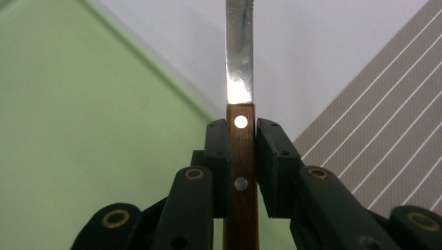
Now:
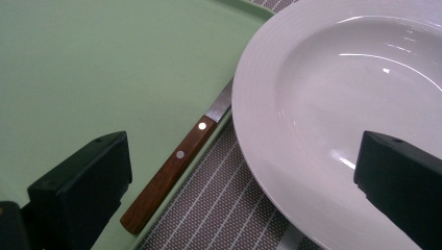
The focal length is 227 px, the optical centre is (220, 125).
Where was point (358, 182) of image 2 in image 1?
on the gripper
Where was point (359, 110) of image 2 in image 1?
out of view
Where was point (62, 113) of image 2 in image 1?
out of view
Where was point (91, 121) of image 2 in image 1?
out of view
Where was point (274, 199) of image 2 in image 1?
out of view
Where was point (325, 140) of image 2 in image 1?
out of view
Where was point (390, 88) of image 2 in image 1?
out of view
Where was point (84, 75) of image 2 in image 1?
[45, 240]
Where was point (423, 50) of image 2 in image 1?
out of view
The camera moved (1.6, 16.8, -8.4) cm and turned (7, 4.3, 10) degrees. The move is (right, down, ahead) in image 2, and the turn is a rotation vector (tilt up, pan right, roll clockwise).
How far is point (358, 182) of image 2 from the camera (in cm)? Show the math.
Same point in image 1: it moves with the camera, so can't triangulate
Estimated depth: about 8.9 cm
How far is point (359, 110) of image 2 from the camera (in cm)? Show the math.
Same point in image 1: out of view, so can't triangulate
Estimated depth: about 17.6 cm
